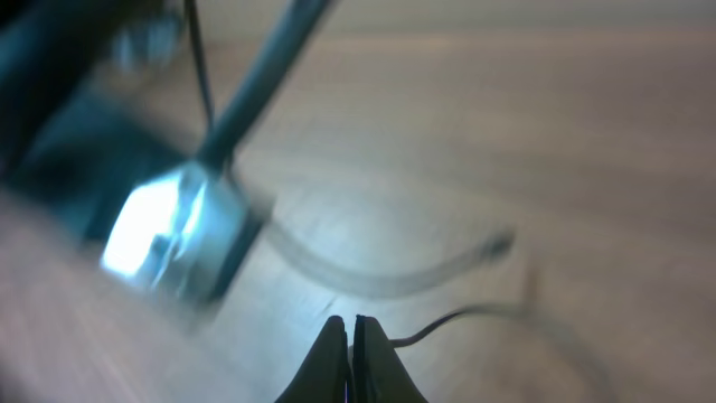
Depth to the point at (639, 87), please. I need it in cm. 30.8
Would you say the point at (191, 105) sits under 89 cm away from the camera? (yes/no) Yes
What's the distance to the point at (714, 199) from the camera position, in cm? 23.4
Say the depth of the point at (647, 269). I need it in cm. 22.5
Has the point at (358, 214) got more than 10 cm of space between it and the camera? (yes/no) Yes
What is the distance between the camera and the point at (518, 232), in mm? 271
